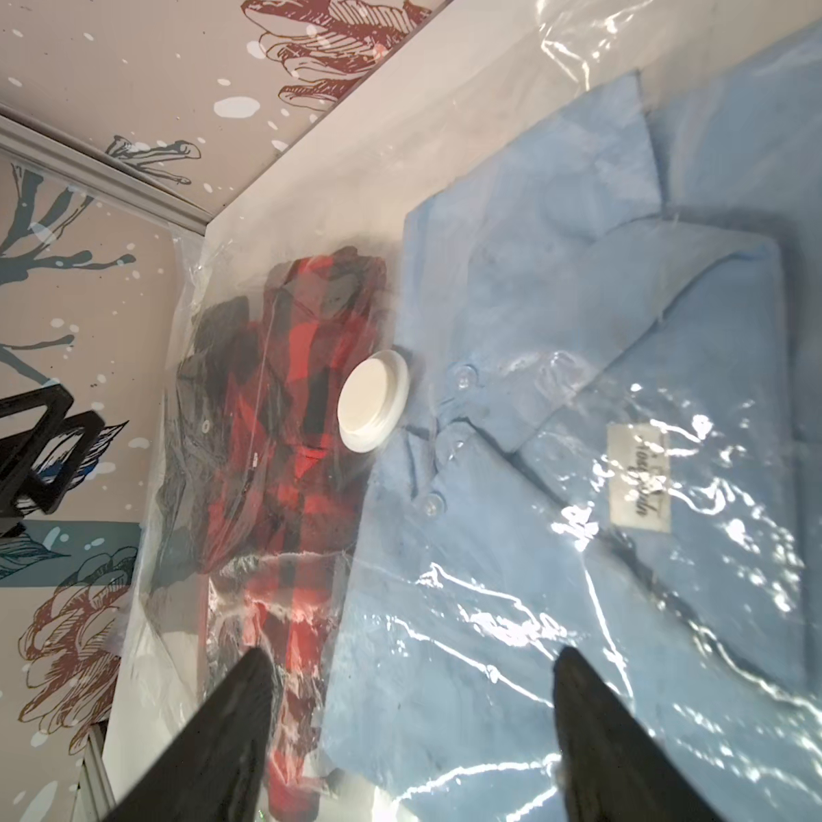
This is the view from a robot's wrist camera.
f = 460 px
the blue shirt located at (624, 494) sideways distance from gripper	7.8 cm to the right
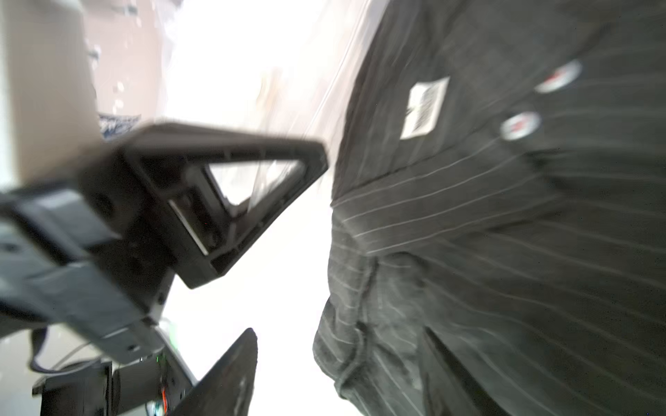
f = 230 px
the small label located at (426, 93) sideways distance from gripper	5.6 cm to the right
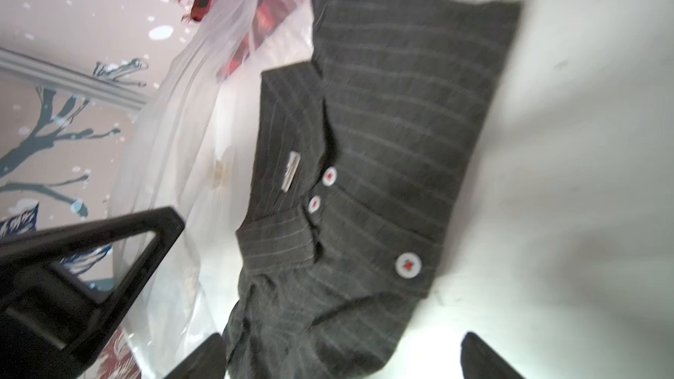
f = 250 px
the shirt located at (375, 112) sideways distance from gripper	2.2 cm to the right
